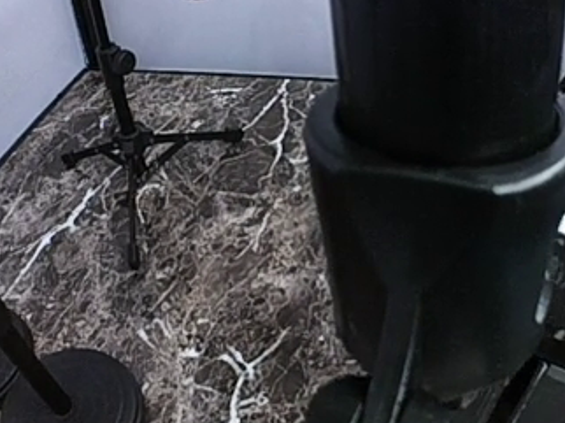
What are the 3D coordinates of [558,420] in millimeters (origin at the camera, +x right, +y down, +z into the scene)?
(89, 72, 178)

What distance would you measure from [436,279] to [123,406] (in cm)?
36.9

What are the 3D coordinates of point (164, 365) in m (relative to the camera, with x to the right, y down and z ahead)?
(-0.091, 0.117, 0.443)

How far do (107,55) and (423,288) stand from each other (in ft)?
1.516

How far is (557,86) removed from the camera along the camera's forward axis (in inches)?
2.95

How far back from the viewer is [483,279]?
82 mm

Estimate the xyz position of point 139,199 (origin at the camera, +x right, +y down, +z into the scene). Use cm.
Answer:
(-14.2, -1.1, 58.8)

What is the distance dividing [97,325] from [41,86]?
16.14 inches

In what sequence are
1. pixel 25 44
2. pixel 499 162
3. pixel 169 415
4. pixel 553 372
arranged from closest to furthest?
pixel 499 162, pixel 553 372, pixel 169 415, pixel 25 44

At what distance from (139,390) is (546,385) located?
31.2 centimetres

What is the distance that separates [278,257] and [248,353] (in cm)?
9.9

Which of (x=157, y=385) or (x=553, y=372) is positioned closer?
(x=553, y=372)

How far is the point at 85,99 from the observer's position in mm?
750

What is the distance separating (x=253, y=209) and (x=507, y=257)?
483mm

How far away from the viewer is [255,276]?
0.499m

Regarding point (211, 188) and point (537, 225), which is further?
point (211, 188)

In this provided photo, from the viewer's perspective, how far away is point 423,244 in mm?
81

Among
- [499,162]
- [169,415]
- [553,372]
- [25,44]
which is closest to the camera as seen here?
[499,162]

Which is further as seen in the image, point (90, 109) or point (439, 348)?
point (90, 109)

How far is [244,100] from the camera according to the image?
699 millimetres

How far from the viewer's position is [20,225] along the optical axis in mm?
580

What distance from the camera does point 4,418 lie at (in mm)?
400

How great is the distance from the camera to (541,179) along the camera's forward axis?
74 millimetres
